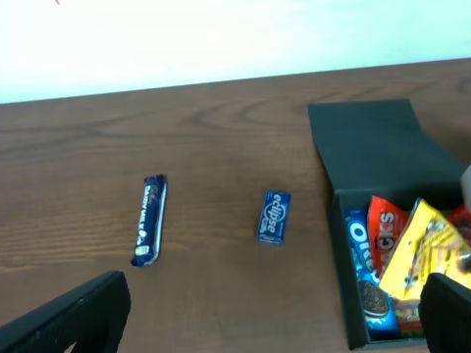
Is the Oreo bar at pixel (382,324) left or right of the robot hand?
right
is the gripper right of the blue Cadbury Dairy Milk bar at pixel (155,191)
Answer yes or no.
Yes
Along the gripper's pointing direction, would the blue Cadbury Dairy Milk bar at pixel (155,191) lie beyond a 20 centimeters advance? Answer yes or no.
Yes
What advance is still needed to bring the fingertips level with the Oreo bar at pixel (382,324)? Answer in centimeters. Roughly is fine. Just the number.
18
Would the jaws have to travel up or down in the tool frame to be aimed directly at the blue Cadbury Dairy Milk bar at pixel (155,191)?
down
